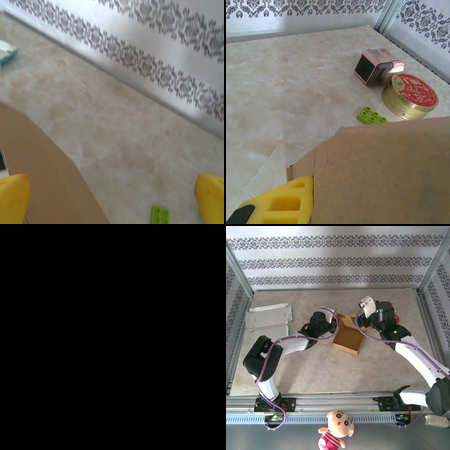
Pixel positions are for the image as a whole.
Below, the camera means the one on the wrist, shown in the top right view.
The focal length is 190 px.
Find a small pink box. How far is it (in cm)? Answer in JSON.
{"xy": [377, 64], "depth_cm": 35.8}
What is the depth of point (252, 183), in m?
0.220
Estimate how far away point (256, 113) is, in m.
0.286
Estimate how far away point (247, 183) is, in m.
0.219
